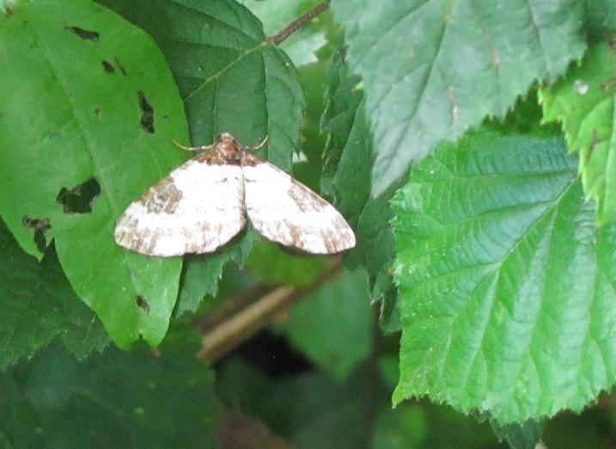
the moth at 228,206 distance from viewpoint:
14.2 centimeters
